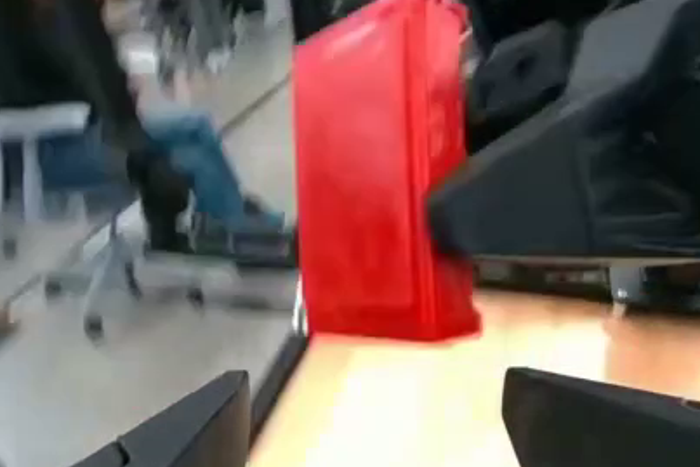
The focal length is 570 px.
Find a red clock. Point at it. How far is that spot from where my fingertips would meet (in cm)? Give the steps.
Where the fingertips would meet: at (386, 396), depth ≈ 10.9 cm
Red clock: at (383, 172), depth ≈ 10.1 cm
Forward = object depth − fingertip depth = 10.1 − 10.9 = -0.8 cm
Right of the fingertips ≈ -0.1 cm
Down from the fingertips ≈ -4.1 cm
Distance = √(forward² + right² + down²) = √((-0.8)² + (-0.1)² + (-4.1)²) = 4.2 cm
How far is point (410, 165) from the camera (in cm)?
9.8
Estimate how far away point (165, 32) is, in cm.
512.4
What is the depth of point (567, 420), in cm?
8.3
